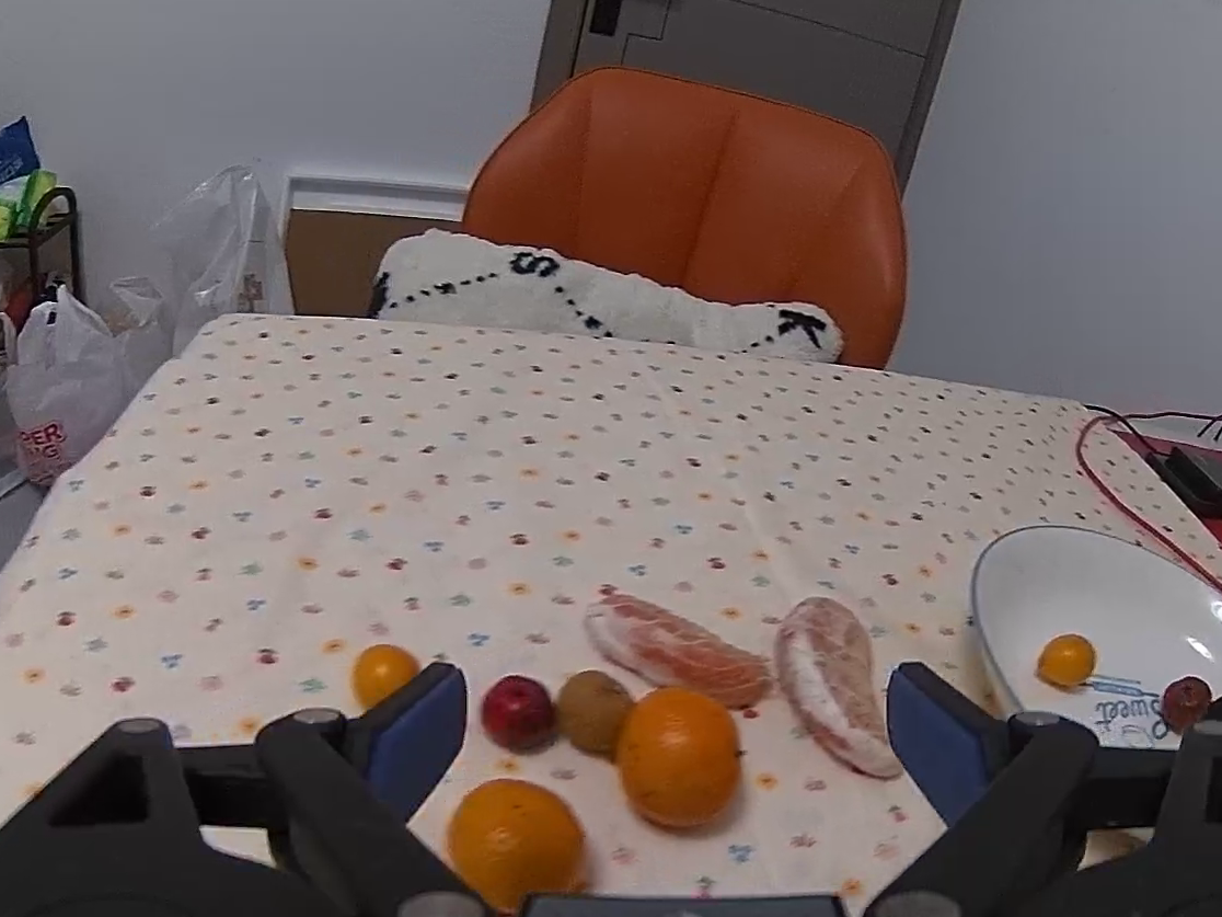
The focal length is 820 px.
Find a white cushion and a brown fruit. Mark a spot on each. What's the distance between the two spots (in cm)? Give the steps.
White cushion: pixel (604, 297), depth ≈ 79.3 cm
Brown fruit: pixel (595, 712), depth ≈ 25.9 cm
Gap in the image plane ≈ 26.3 cm
Depth gap = 79.3 − 25.9 = 53.4 cm
Straight-line distance = √(gap in the image plane² + depth gap²) = √(26.3² + 53.4²) = 59.5 cm
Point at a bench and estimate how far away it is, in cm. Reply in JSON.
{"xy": [428, 497], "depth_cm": 36.3}
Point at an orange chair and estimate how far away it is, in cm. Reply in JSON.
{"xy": [691, 210], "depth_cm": 87.4}
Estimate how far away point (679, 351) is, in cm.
57.1
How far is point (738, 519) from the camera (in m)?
0.407
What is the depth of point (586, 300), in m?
0.787
